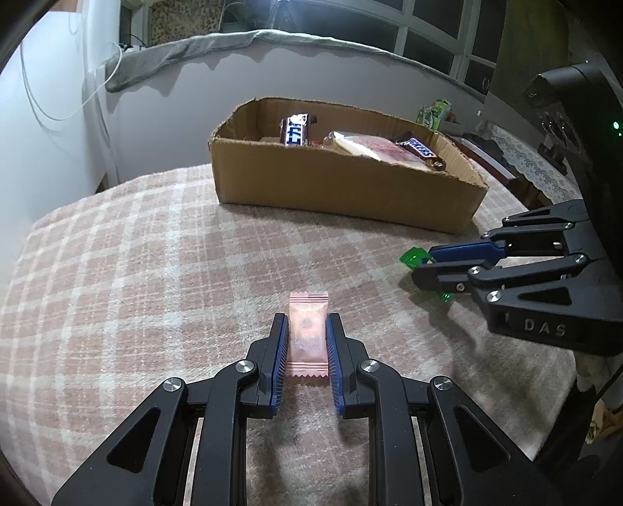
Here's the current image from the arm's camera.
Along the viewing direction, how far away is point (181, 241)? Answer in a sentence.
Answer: Along the camera's viewing axis, point (181, 241) is 17 cm out.
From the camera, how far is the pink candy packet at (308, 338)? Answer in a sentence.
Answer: The camera is separated from the pink candy packet at (308, 338) by 12 cm.
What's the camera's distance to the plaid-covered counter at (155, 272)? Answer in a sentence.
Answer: The photo places the plaid-covered counter at (155, 272) at a depth of 15 cm.
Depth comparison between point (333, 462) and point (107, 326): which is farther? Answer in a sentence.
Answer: In terms of distance to the camera, between point (333, 462) and point (107, 326) the larger belongs to point (107, 326).
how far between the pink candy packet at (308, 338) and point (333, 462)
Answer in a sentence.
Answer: Between the pink candy packet at (308, 338) and point (333, 462), the distance is 7 cm.
